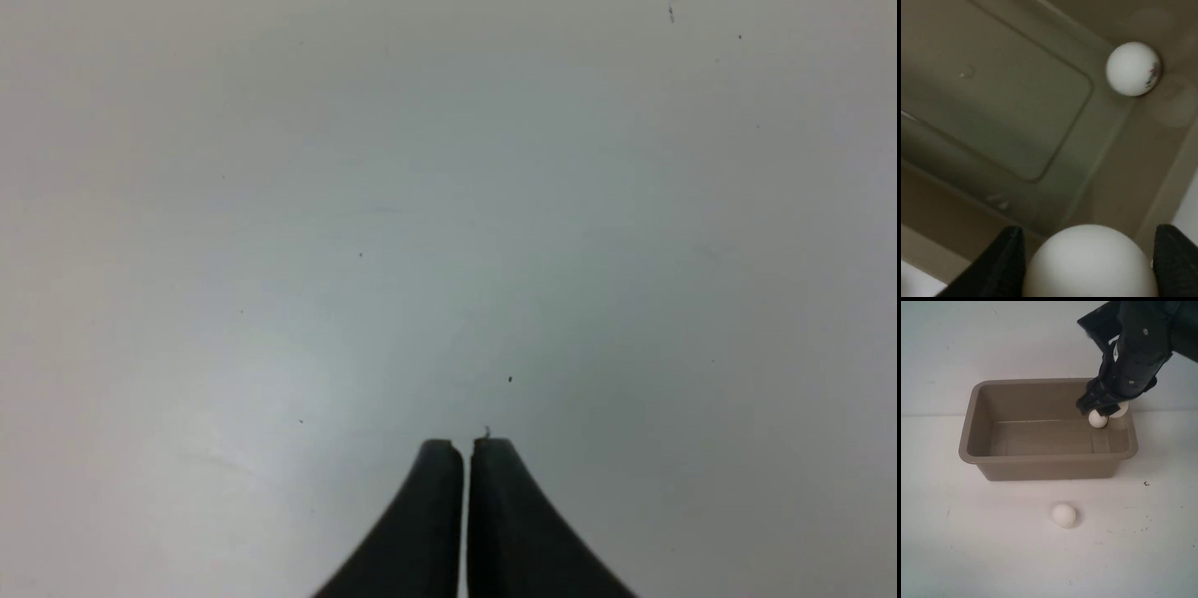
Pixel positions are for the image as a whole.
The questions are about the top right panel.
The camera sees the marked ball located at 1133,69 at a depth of 26.7 centimeters.
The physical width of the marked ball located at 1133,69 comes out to 4.0 centimeters.
